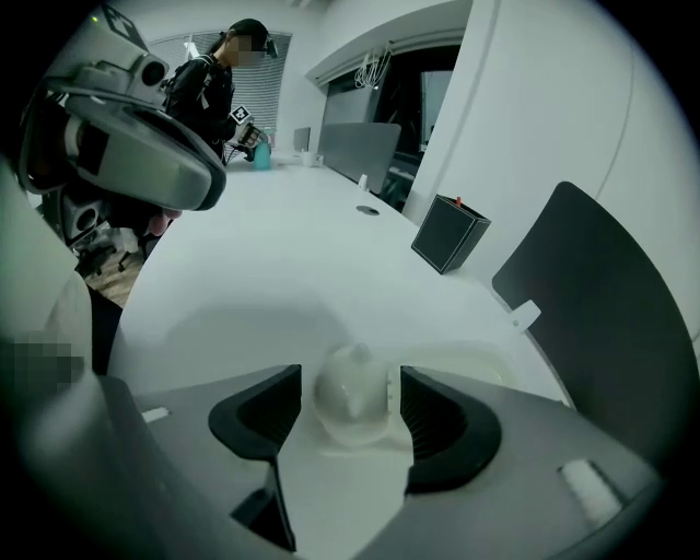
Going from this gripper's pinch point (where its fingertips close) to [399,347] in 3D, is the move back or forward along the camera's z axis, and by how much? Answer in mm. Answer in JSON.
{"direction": "forward", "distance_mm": 57}

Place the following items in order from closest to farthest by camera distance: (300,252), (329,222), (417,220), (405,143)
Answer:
(300,252)
(329,222)
(417,220)
(405,143)

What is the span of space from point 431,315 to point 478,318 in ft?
0.31

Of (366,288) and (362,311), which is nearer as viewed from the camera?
(362,311)

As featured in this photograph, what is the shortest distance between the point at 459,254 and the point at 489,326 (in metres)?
0.13

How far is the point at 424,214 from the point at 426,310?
1.732ft

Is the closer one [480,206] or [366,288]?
[366,288]

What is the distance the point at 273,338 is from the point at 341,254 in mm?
162

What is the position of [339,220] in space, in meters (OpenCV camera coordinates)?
(-0.025, -0.136, 0.344)

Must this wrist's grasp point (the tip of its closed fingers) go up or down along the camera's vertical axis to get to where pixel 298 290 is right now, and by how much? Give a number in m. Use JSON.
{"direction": "up", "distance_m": 0.044}

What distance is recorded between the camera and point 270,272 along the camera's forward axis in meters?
0.20

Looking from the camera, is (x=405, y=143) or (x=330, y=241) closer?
(x=330, y=241)

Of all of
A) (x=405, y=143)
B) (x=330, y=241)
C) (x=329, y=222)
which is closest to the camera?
(x=330, y=241)

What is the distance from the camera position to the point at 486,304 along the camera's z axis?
0.25 metres

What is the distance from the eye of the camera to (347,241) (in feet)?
0.95

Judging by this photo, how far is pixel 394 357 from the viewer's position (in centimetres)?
15.5

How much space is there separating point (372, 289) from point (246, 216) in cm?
29.2

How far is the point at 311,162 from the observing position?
744mm

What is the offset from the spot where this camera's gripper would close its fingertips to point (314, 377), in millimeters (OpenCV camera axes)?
(-24, 28, 21)

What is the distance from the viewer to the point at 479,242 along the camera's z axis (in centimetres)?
45.0

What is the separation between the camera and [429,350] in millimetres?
166

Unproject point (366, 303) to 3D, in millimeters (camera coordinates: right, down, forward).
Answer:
(19, 25, 197)

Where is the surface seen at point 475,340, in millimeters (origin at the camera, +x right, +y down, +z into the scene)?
(169, 79, 187)

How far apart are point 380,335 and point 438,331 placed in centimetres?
8.0

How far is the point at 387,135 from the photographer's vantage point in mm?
397

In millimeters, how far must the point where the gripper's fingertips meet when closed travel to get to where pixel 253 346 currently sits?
86

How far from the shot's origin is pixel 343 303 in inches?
7.47
